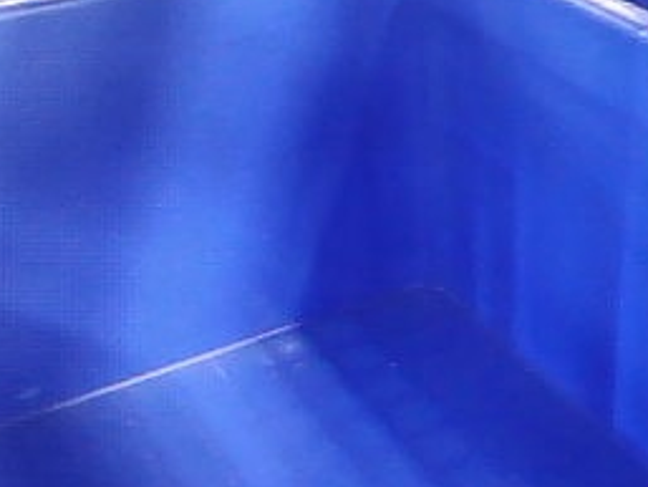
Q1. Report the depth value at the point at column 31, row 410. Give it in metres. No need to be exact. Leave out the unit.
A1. 0.49

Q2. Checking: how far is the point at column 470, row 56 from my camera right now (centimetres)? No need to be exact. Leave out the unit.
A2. 47

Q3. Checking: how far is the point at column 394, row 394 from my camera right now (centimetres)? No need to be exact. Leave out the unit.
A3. 48

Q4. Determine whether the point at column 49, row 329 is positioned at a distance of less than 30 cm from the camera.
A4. no

